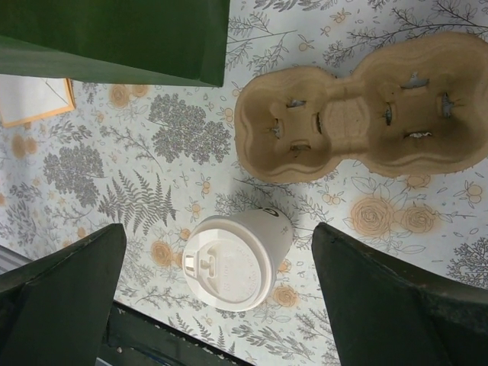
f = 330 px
**Question:** Could you estimate how far the bag @ (x=95, y=41) is from the fingertips of the gripper?
[a] 32.8 cm
[b] 8.3 cm
[c] 16.5 cm
**Answer:** c

**Question:** Compute the distance along the gripper's forward axis from the finger tips to the cup @ (x=236, y=248).
[a] 5.9 cm
[b] 50.8 cm
[c] 12.0 cm
[d] 24.7 cm
**Answer:** a

**Question:** Relative to the gripper, how far over to the left or right is the cup @ (x=236, y=248)?
**Answer:** right 1.6 cm

